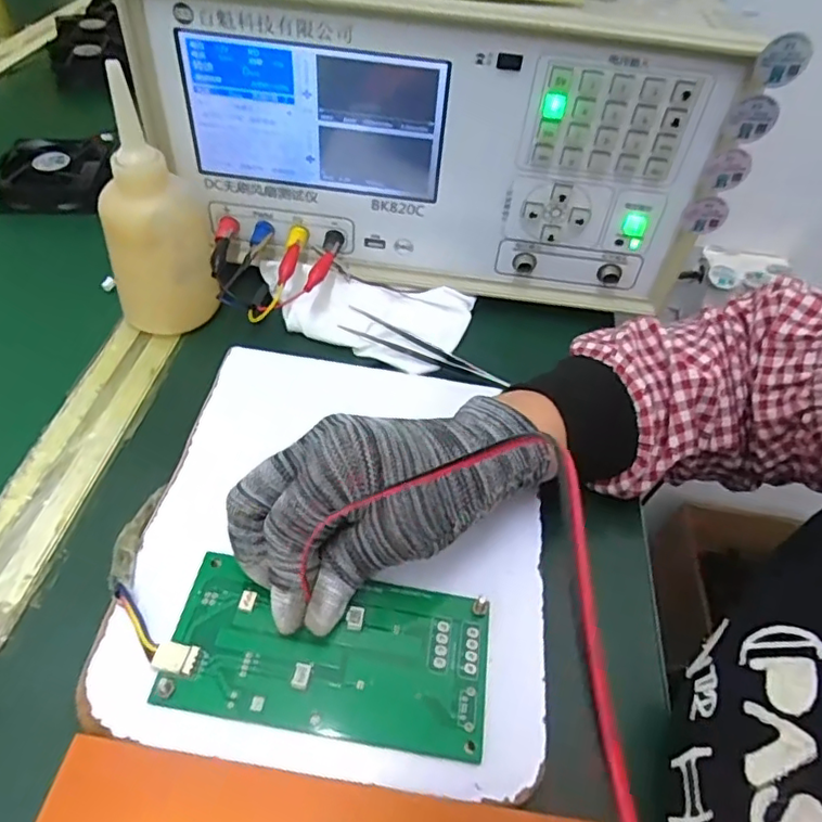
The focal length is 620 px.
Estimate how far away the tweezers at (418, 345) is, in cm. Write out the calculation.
Opposite edges: (349, 308), (508, 387)
Real span parallel to the image plane ≈ 11.6 cm
Span in the image = sqrt((508 - 349)^2 + (387 - 308)^2) = 178 px
Depth = focal length * real span / span in the image = 620 * 11.6 / 178 = 40.4 cm
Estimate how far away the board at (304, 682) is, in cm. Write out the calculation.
Opposite edges: (156, 656), (484, 717)
Real span parallel to the image plane ≈ 14.3 cm
Span in the image = sqrt((484 - 156)^2 + (717 - 656)^2) = 334 px
Depth = focal length * real span / span in the image = 620 * 14.3 / 334 = 26.5 cm
